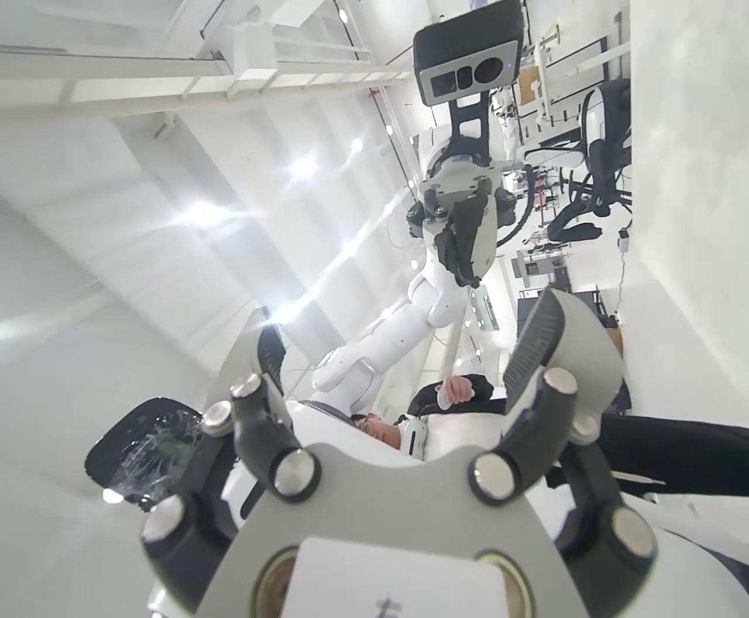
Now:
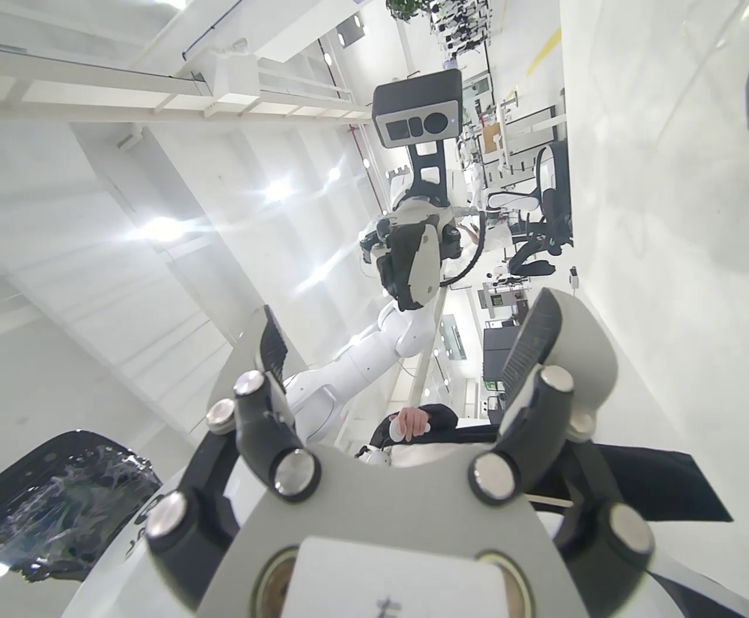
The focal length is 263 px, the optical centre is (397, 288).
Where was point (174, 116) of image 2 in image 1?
[200, 100]
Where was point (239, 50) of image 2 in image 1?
[253, 19]
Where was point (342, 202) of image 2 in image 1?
[366, 174]
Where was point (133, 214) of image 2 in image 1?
[176, 202]
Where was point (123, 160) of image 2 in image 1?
[161, 150]
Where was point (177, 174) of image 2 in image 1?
[210, 159]
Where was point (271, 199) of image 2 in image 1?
[298, 176]
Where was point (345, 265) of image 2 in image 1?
[374, 239]
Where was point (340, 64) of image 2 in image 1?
[357, 20]
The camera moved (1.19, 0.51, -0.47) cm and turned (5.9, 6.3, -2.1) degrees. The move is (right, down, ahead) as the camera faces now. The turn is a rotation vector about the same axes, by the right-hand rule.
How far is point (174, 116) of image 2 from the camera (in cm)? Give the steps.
Same point in image 1: (200, 100)
Lens distortion: small
Without the rotation = (200, 100) rotated by (-5.9, -6.3, 2.1) degrees = (174, 116)
Shift in x = 174 - 174 = 0 px, too small to triangulate
Estimated depth ~ 398.8 cm
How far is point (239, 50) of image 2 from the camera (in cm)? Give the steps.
Same point in image 1: (253, 19)
Lens distortion: small
Without the rotation = (253, 19) rotated by (-5.9, -6.3, 2.1) degrees = (239, 50)
Shift in x = 239 - 239 = 0 px, too small to triangulate
Estimated depth ~ 421.9 cm
